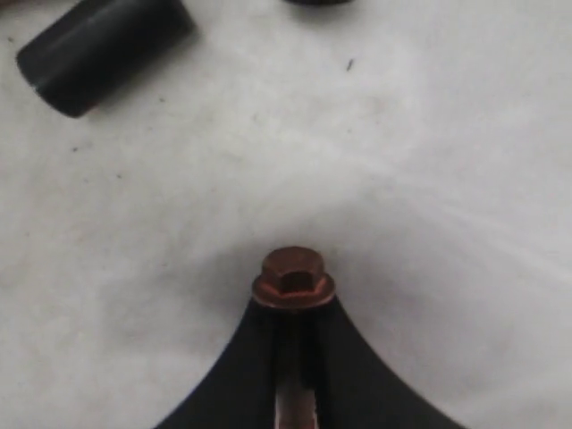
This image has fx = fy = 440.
The distance from the point at (324, 301) to the sleeve @ (103, 49) is 73 millimeters.
Measured from the camera, the closer of the point at (300, 336) and the point at (530, 353) is the point at (300, 336).
The sleeve @ (103, 49) is at a depth of 92 millimeters.
The 3D distance between the point at (531, 183) and the bolt @ (294, 280) comes to 71 millimeters.
